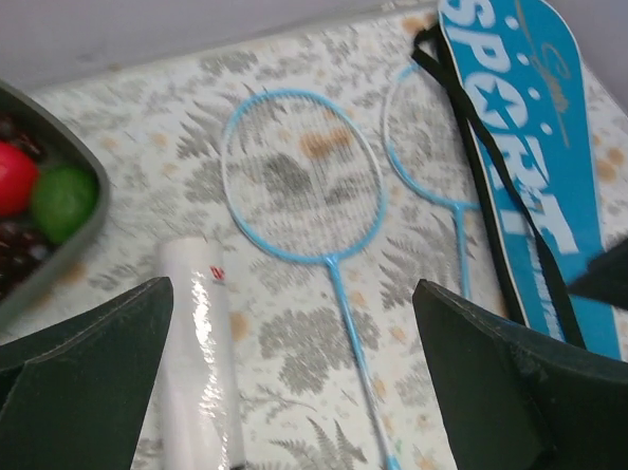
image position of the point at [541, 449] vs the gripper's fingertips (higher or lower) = lower
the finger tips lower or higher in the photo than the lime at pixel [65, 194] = lower
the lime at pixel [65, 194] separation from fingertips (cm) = 33.7
